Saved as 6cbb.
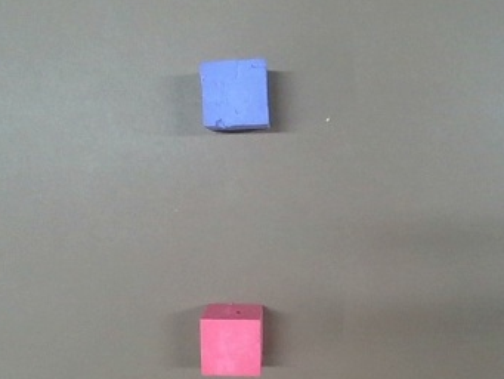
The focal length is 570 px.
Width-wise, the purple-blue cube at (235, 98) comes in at 6 centimeters.
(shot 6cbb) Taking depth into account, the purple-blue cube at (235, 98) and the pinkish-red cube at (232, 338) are 23 centimeters apart.
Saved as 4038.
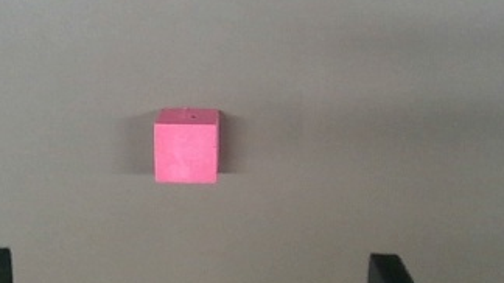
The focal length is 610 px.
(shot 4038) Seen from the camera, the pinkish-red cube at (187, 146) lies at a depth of 58 centimeters.
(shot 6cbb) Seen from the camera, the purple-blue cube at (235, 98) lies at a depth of 53 centimeters.
